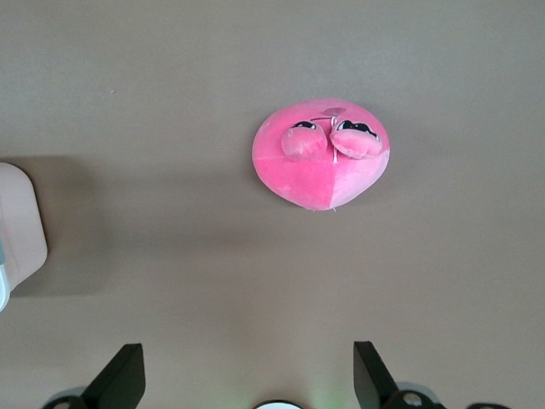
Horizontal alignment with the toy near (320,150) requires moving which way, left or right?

right

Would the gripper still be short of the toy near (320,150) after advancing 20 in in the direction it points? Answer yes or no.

no

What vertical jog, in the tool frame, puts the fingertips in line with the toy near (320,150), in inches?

up 4.2 in

